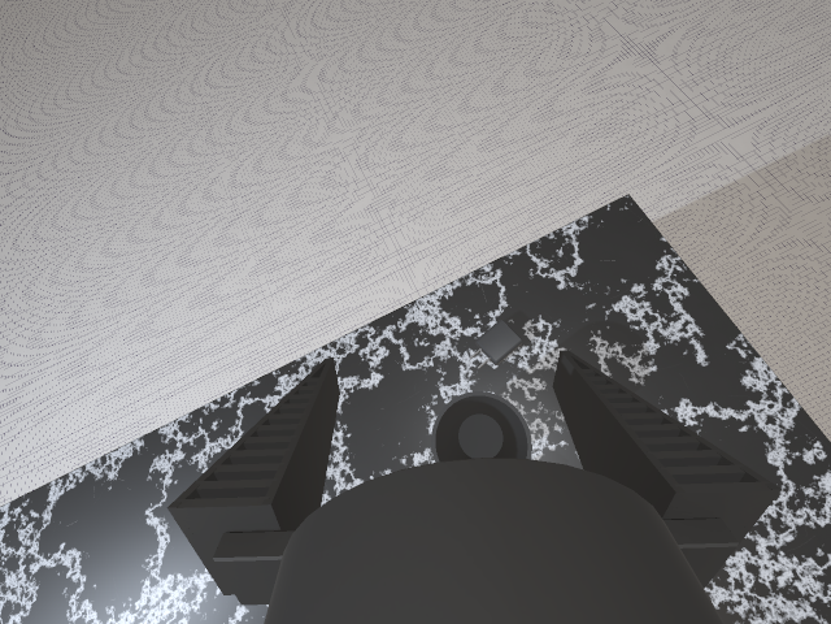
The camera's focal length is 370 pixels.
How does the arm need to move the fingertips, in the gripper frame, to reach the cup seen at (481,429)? That's 0.055 m to the right, 0.193 m down and 0.143 m forward.
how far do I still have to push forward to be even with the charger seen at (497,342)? Something like 0.191 m.
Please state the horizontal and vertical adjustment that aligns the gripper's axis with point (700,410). Move 0.253 m to the right and 0.160 m down to align with point (700,410).
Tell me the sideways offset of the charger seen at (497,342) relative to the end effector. Roughly 0.073 m to the right.
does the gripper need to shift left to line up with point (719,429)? No
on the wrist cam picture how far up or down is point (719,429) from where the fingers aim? Offset is 0.170 m down.
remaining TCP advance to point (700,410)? 0.134 m from the fingertips.
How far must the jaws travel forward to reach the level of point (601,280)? Approximately 0.240 m.
